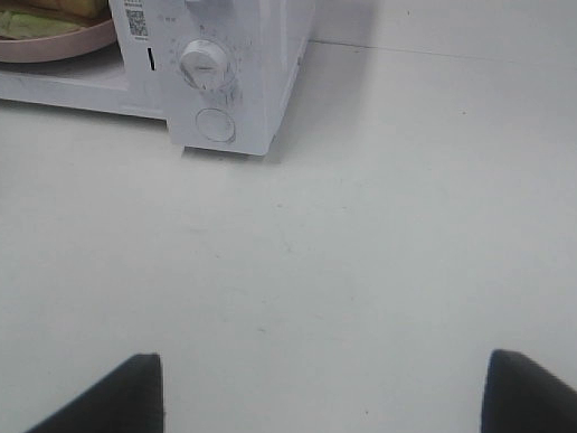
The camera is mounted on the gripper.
Along the direction of approach, how far does the round button at column 216, row 125 lie ahead of the tips? Report lengths in inches. Leave out the unit.
=> 16.0
Work out how far the gripper fingertips are from the microwave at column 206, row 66. Report lengths in inches. Leave out the unit.
=> 14.7
Sideways move to line up with the round button at column 216, row 125, please. Report lengths in inches. Leave out the unit. Positive means right.
=> -3.5
